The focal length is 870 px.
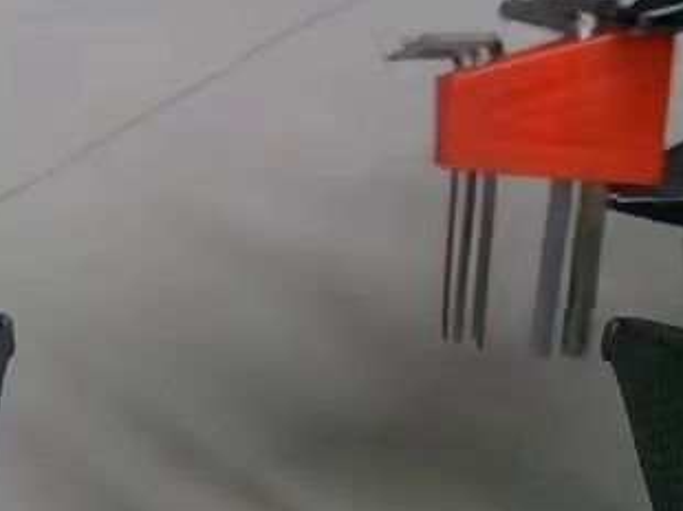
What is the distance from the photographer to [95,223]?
261 millimetres

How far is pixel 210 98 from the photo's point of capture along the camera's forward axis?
0.322 m

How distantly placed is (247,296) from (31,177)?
0.089 m

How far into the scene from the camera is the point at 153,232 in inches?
10.24

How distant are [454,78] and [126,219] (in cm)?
14.9

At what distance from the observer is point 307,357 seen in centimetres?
22.7

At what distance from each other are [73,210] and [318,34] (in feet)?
0.494

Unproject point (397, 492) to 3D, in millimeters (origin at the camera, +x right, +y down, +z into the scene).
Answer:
(13, 54, 199)

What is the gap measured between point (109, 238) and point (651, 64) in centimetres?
16.3

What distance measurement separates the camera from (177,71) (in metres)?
0.335

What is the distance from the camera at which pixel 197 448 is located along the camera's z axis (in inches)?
7.93

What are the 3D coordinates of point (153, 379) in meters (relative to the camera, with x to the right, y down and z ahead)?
(-0.047, 0.032, 0.215)

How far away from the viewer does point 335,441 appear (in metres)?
0.208

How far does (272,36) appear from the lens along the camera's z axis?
0.364 metres

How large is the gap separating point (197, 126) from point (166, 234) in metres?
0.061

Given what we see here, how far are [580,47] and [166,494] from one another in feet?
0.411

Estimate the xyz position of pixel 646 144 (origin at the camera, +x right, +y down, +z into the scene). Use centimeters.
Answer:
(5.0, -1.8, 15.1)

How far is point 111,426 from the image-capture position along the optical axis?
0.664ft
